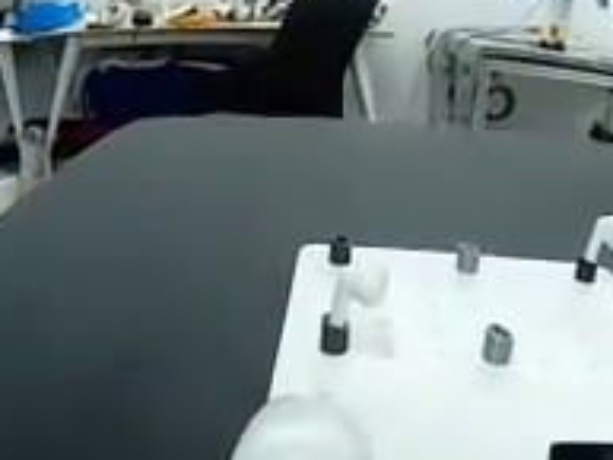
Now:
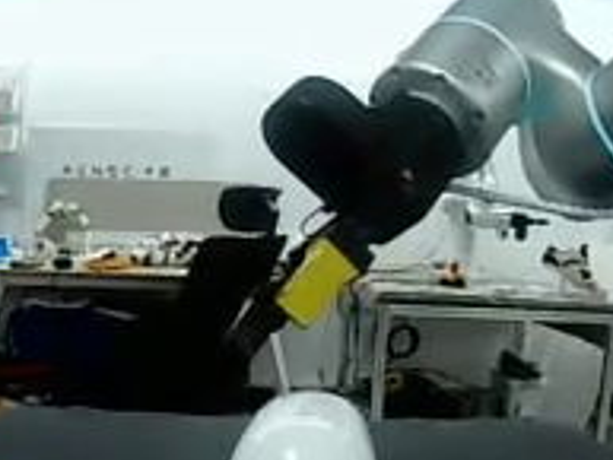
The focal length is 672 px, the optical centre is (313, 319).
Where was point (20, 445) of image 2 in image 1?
[172, 147]
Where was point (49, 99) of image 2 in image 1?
out of view
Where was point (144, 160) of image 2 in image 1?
out of view
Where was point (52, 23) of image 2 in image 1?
out of view
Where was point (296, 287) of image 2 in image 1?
out of view
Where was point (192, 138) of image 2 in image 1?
out of view
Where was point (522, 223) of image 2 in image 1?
out of view
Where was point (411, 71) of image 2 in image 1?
out of view
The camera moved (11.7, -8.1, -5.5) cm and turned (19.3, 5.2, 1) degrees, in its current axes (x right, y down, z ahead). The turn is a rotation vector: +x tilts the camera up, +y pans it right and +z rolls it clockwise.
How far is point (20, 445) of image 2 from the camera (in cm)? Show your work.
In image 1: (172, 147)
Lens distortion: too large to triangulate
Depth ≈ 61.1 cm
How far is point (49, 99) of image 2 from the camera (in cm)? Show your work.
In image 1: out of view, so can't triangulate
Depth ≈ 297.9 cm
